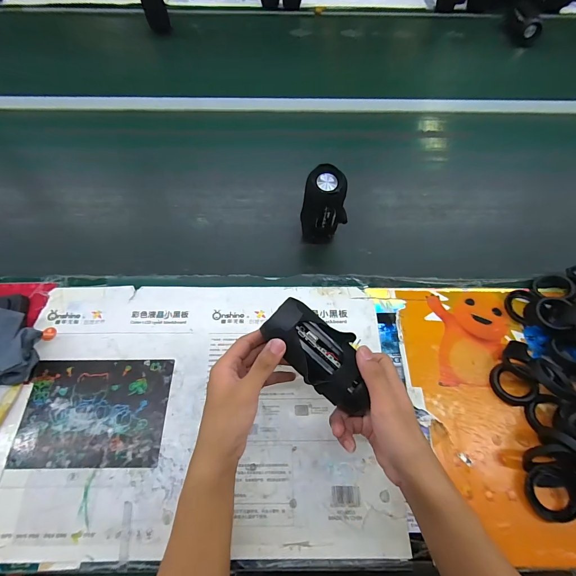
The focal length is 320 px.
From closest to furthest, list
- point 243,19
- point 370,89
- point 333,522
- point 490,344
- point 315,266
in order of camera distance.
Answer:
1. point 333,522
2. point 490,344
3. point 315,266
4. point 243,19
5. point 370,89

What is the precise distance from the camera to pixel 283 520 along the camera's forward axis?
0.40 meters

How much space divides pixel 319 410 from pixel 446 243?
0.48 m

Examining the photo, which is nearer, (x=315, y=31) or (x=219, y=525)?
(x=219, y=525)

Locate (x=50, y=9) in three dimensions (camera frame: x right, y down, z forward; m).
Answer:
(-0.864, -1.012, 1.155)

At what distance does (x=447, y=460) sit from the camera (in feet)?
1.40

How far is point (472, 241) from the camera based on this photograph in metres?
0.70

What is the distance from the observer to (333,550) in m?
0.39

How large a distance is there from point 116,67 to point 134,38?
0.529 feet

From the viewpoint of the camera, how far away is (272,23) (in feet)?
3.70

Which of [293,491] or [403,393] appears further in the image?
[293,491]

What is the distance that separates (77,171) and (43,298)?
870 millimetres

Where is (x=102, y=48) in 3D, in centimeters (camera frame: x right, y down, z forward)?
(-76.4, -98.8, 130.8)

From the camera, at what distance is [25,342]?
1.508ft

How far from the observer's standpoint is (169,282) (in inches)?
21.55

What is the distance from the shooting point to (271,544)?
387mm

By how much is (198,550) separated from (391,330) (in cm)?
37.7

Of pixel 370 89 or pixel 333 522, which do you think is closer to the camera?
pixel 333 522

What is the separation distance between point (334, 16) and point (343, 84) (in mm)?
209

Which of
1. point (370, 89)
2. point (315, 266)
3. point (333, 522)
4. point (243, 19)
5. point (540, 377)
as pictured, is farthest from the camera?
point (370, 89)

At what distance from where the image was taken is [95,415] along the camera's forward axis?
0.45 meters

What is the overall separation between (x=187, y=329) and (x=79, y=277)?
8.75 inches

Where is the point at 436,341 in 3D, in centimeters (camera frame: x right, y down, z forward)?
(23.7, 8.5, 50.8)
